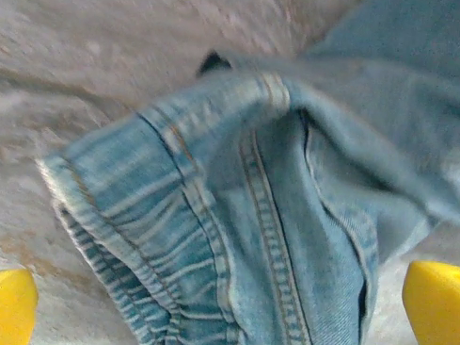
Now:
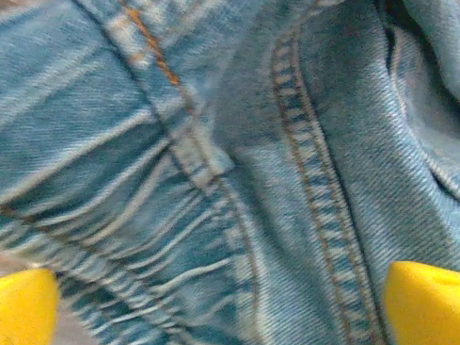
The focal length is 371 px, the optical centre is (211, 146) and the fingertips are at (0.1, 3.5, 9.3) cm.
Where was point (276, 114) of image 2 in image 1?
[242, 172]
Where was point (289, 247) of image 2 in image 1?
[248, 251]
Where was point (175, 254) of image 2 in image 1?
[179, 256]
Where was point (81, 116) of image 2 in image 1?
[147, 174]
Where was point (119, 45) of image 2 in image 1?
[165, 141]
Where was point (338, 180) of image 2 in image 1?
[276, 210]
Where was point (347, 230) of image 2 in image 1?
[280, 239]
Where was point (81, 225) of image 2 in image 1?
[135, 231]
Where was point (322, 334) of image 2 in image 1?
[266, 301]
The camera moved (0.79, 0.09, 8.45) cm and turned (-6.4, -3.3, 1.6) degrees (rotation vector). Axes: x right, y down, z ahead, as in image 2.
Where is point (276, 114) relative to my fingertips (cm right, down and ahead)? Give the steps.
Match in image 1: (242, 172)
Lens distortion: small
With the camera's turn undone = (242, 172) rotated by (6.4, 3.3, -1.6) degrees = (264, 129)
Parallax in y = 129 − 114 = 15 px
Pixels from centre = 129 − 146 = -17 px
Depth = (focal length × move down − pixels from centre × move ahead) ÷ parallax = (371 × 0.09 − (-17) × 8.45) ÷ 15 = (33.39 − (-143.65)) ÷ 15 = 177.04 ÷ 15 = 11.8 cm
Right of the camera = (x − centre x) × depth ÷ focal length = (276 − 211) × 11.8 ÷ 371 = 2.1 cm
Down from the camera = (y − centre y) × depth ÷ focal length = (114 − 146) × 11.8 ÷ 371 = -1.0 cm
Offset = (right, down, depth) − fingertips = (2.1, -1.0, 11.8) − (0.1, 3.5, 9.3) = (2.0, -4.5, 2.5) cm
Between the fingers? no
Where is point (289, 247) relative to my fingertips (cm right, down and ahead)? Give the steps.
Match in image 1: (248, 251)
Lens distortion: small
With the camera's turn undone = (248, 251) rotated by (6.4, 3.3, -1.6) degrees = (271, 207)
Parallax in y = 207 − 247 = -40 px
Pixels from centre = 207 − 146 = 61 px
Depth = (focal length × move down − pixels from centre × move ahead) ÷ parallax = (371 × 0.09 − 61 × 8.45) ÷ (-40) = (33.39 − 515.45) ÷ (-40) = -482.06 ÷ (-40) = 12.1 cm
Right of the camera = (x − centre x) × depth ÷ focal length = (289 − 211) × 12.1 ÷ 371 = 2.5 cm
Down from the camera = (y − centre y) × depth ÷ focal length = (247 − 146) × 12.1 ÷ 371 = 3.3 cm
Offset = (right, down, depth) − fingertips = (2.5, 3.3, 12.1) − (0.1, 3.5, 9.3) = (2.4, -0.2, 2.8) cm
Between the fingers? no
